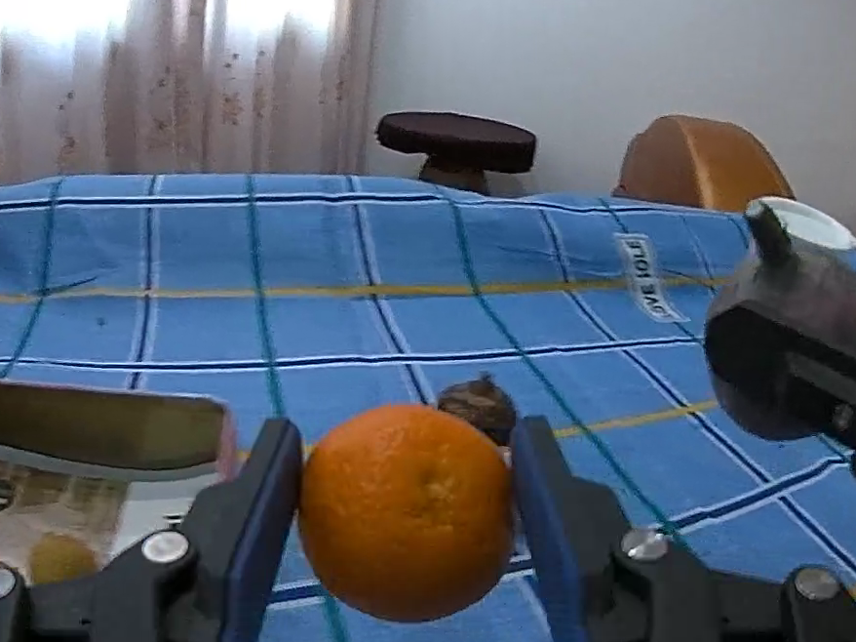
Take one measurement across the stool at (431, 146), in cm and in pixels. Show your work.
Physical span ≈ 57.6 cm
Edges: (376, 135), (531, 166)
Span in pixels = √((531 − 376)² + (166 − 135)²) = 158 px
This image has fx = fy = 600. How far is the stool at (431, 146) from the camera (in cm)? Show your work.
Distance from the camera = focal length × physical span ÷ span in pixels = 600 × 57.6 ÷ 158 = 218.7 cm
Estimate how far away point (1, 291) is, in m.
0.355
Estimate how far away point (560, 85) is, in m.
2.414
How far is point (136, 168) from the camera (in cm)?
133.3
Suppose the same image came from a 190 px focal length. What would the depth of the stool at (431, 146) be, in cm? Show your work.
Distance from the camera = focal length × physical span ÷ span in pixels = 190 × 57.6 ÷ 158 = 69.3 cm
